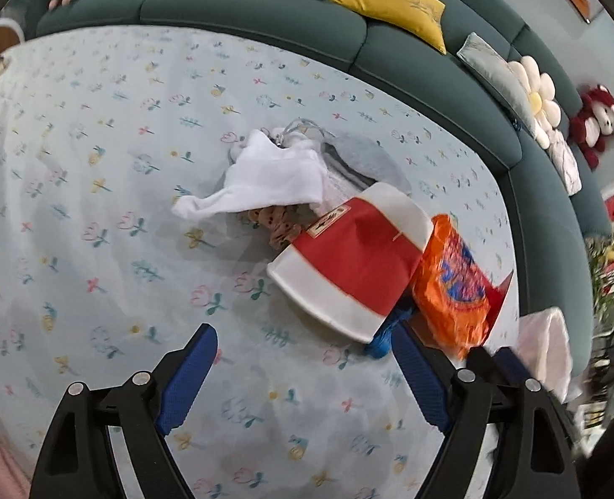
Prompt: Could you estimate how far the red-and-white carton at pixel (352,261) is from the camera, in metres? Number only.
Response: 0.144

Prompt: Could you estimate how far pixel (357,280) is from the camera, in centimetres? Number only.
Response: 14.6

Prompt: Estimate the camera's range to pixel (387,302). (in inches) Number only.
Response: 6.1

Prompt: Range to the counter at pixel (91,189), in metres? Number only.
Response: 0.144

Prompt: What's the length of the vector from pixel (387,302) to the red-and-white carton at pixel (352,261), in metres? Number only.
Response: 0.038

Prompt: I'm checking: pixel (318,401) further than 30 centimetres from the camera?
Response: no

